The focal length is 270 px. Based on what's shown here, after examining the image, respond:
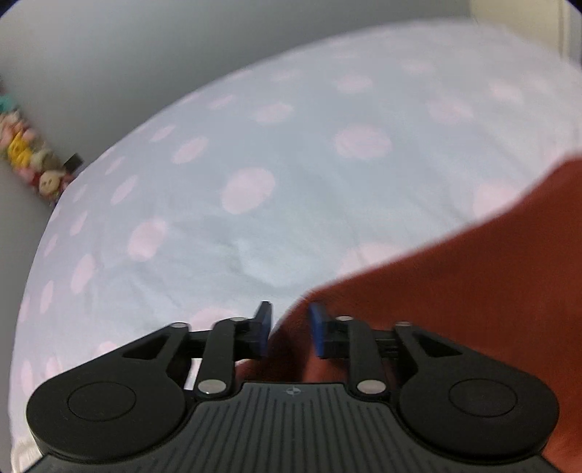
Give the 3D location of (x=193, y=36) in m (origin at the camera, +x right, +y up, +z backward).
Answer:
(-0.487, 0.998, -0.962)

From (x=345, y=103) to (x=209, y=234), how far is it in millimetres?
249

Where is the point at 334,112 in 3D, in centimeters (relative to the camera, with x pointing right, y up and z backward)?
(5.3, 16.9, -32.2)

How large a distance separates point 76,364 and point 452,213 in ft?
1.389

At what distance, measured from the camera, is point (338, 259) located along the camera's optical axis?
0.662 feet

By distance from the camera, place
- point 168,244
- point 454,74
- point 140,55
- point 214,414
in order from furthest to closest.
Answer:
point 140,55 > point 454,74 > point 168,244 > point 214,414

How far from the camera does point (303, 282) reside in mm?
200

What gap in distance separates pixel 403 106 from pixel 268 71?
356 mm

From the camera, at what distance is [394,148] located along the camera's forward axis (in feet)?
0.826

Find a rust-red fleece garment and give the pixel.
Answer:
(455, 277)

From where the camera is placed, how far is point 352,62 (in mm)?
420

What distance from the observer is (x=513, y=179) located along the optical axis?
188 millimetres

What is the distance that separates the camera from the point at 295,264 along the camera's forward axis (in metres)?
0.211

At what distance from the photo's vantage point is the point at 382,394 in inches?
2.25

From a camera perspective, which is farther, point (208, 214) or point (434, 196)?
point (208, 214)

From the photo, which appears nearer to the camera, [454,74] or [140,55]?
[454,74]

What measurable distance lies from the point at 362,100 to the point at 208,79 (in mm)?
1178

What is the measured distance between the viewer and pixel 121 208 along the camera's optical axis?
36.2cm
